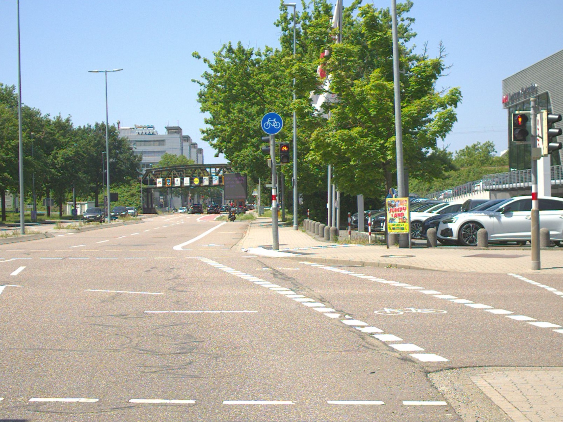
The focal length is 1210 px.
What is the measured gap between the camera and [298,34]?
6621cm

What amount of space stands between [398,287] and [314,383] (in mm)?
9270

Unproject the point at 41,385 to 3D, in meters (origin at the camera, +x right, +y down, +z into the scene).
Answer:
(-1.86, 1.35, 9.34)

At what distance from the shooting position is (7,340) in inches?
479

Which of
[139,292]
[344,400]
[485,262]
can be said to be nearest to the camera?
[344,400]

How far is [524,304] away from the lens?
15857mm

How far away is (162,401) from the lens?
867 cm

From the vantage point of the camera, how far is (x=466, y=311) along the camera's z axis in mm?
14962

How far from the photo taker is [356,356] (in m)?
11.1

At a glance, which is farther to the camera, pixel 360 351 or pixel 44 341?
pixel 44 341

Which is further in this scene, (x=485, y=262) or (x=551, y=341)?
(x=485, y=262)

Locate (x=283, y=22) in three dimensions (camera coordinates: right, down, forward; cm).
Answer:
(11, -1019, 6566)

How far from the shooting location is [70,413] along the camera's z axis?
8201 mm

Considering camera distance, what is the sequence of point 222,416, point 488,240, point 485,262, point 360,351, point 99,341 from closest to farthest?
point 222,416 → point 360,351 → point 99,341 → point 485,262 → point 488,240

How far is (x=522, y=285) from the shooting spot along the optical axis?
62.7 ft

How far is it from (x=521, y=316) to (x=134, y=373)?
5.93 meters

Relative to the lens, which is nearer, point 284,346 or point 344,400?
point 344,400

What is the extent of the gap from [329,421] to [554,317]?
694 centimetres

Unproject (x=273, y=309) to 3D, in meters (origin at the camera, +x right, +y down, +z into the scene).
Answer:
(-0.11, 1.24, 15.30)

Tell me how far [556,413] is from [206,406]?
2411mm

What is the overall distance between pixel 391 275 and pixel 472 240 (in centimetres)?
1150

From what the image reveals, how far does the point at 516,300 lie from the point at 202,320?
15.6ft

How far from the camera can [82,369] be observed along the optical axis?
10.2m
